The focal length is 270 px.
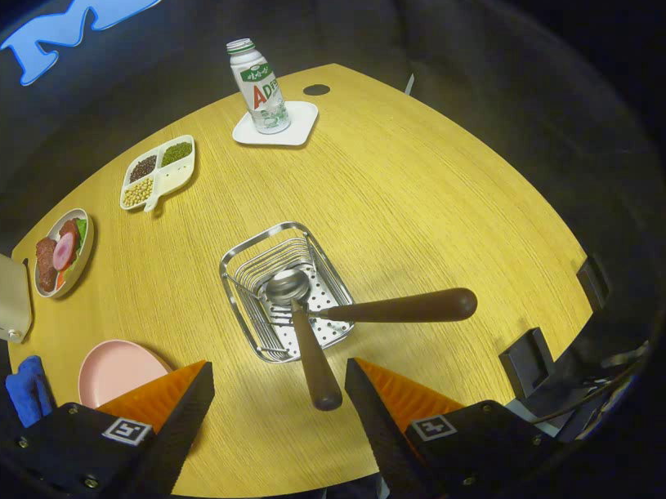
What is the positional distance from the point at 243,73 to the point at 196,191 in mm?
214

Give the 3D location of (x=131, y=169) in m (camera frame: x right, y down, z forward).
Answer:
(-0.368, -0.185, 0.381)

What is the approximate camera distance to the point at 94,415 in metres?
0.046

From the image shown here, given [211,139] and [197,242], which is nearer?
[197,242]

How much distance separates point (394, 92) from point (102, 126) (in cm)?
60.0

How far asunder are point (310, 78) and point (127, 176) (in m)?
0.458

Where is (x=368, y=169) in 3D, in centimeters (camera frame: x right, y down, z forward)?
(5.2, -12.3, 34.6)

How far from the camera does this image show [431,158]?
0.354 m

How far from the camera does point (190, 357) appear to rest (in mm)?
239

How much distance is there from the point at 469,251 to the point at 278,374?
258 millimetres

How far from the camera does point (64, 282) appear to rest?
258mm

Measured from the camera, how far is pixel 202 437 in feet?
0.636

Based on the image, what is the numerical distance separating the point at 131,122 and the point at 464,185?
0.622 meters

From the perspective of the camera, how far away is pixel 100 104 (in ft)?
0.946

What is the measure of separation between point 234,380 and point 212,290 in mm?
118

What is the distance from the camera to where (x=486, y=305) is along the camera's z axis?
25.6 centimetres

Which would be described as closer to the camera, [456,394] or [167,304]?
[456,394]

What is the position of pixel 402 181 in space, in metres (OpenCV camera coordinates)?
(0.094, -0.101, 0.334)

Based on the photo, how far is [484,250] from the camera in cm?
28.5

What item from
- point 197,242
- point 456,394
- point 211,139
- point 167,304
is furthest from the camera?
point 211,139

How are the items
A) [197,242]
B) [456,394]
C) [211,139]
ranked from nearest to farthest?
[456,394] < [197,242] < [211,139]

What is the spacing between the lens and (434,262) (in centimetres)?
28.1

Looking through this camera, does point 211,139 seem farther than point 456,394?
Yes
